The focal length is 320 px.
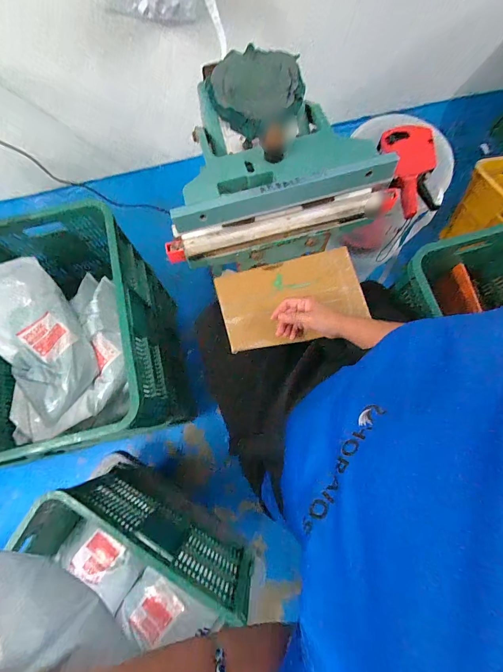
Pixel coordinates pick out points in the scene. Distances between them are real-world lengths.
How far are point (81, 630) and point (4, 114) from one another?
135.9cm

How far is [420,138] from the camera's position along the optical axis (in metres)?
0.724

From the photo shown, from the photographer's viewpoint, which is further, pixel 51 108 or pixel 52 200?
pixel 52 200

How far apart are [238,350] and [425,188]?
22.98 inches

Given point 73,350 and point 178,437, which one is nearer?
point 73,350

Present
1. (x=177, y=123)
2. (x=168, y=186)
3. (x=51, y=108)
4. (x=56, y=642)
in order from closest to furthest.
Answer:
(x=56, y=642), (x=51, y=108), (x=177, y=123), (x=168, y=186)

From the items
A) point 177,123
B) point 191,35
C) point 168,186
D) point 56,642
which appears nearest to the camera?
point 56,642

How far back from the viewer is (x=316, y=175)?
1.570ft

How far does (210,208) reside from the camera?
18.70 inches

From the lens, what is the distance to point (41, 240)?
2.573ft

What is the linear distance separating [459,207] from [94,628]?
1.343 metres

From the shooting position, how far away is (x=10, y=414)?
73.2 cm

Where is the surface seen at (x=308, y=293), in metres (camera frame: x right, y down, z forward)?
(0.114, -0.085, 0.635)

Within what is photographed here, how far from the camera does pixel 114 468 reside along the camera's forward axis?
0.928 meters

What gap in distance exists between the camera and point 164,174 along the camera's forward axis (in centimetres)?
130.9

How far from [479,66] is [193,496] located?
6.231 feet

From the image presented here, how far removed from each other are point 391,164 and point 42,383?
2.818ft

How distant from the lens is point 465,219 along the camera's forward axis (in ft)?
3.511

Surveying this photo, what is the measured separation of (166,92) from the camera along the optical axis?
3.463ft

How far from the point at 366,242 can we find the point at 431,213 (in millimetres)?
201

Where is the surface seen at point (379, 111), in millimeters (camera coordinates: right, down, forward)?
(548, -962, 1358)

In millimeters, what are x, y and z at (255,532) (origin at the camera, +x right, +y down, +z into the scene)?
(12, 647, 1047)

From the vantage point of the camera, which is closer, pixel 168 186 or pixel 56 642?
pixel 56 642
